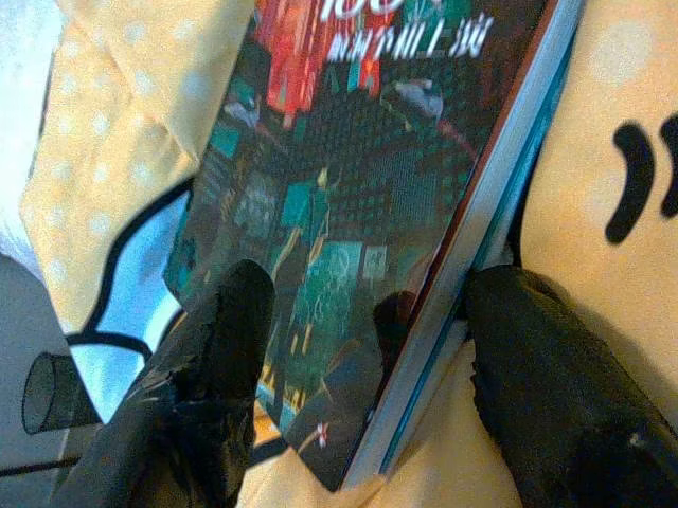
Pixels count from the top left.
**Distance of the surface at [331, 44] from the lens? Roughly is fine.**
roughly 14 centimeters

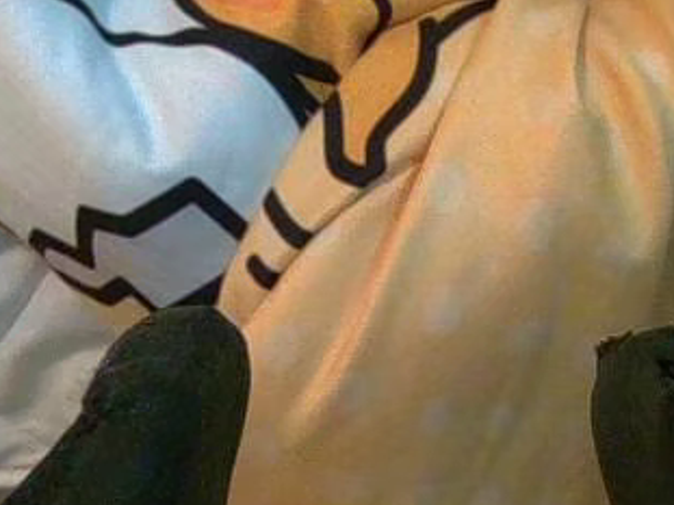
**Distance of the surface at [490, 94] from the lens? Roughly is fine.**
roughly 22 centimeters

